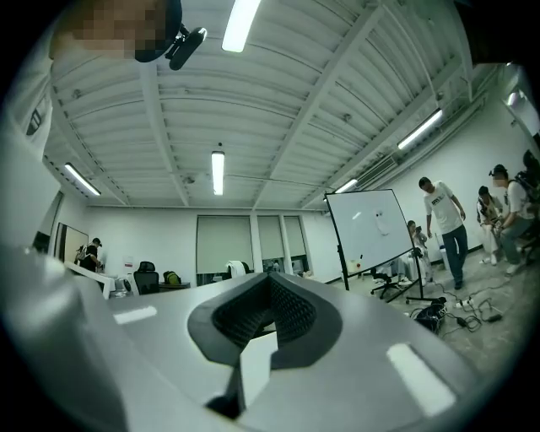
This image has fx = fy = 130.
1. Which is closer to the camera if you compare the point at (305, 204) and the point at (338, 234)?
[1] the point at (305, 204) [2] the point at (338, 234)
2
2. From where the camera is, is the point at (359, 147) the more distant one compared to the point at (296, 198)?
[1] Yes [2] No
2
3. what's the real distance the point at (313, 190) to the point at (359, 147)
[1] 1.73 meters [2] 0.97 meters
1
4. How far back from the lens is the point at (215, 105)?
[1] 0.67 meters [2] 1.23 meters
2
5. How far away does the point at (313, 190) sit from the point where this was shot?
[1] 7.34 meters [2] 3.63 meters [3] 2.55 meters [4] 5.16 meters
2
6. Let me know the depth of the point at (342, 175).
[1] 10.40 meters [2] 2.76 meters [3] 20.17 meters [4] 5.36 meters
2
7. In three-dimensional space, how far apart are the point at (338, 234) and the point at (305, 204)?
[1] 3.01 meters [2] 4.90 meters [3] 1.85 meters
1
